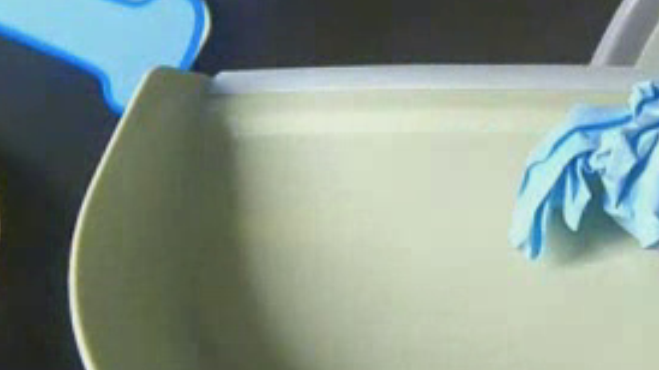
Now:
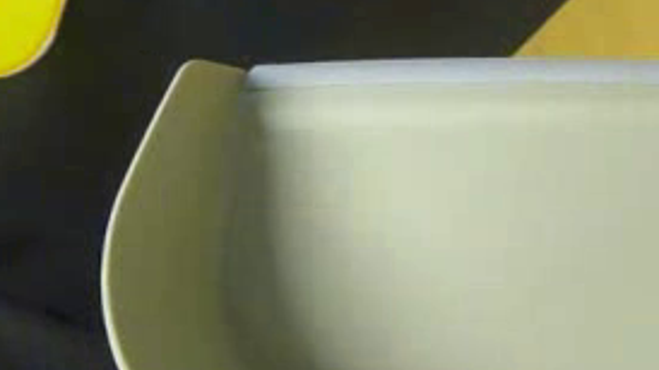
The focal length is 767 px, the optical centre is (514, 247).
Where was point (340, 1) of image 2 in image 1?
hidden
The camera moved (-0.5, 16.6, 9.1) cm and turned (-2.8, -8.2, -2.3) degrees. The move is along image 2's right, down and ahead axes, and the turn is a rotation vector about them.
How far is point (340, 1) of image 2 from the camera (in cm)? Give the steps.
In image 1: hidden, so can't triangulate
Depth ≈ 52.7 cm
